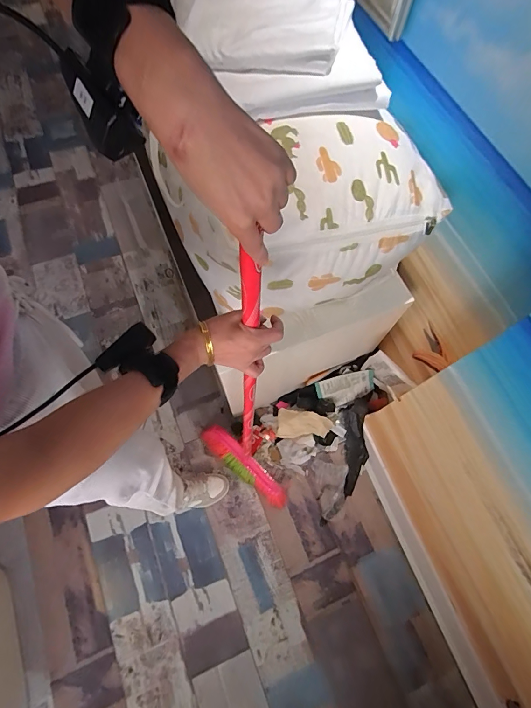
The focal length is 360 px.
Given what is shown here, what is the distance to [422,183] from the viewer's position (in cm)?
62.8

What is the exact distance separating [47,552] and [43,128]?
5.777ft

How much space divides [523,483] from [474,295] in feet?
1.183

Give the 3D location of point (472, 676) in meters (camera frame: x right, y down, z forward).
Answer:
(0.539, 0.840, 0.941)

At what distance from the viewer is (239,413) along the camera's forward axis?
1192 millimetres

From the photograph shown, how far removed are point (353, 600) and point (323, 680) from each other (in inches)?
8.16

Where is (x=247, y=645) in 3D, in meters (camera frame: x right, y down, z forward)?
(-0.048, 0.785, 0.973)

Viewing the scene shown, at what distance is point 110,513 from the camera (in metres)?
1.078

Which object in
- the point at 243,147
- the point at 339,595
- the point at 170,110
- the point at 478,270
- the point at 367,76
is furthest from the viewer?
the point at 339,595

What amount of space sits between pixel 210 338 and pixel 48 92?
80.73 inches

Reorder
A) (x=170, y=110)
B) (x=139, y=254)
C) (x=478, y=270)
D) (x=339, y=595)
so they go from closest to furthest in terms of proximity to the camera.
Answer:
1. (x=170, y=110)
2. (x=478, y=270)
3. (x=339, y=595)
4. (x=139, y=254)

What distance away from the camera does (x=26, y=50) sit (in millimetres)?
1718

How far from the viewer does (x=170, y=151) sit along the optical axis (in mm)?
234

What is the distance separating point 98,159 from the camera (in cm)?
155.3

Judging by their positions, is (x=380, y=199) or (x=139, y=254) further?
(x=139, y=254)

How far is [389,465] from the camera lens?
1.043 metres

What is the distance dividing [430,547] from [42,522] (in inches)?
42.90

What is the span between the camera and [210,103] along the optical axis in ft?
0.730

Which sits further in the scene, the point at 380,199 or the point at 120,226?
the point at 120,226

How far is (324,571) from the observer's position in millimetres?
1055

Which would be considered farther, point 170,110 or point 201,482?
point 201,482

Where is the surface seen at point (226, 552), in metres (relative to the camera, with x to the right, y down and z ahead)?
(-0.115, 0.583, 1.058)

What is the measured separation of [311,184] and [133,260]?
3.361 feet
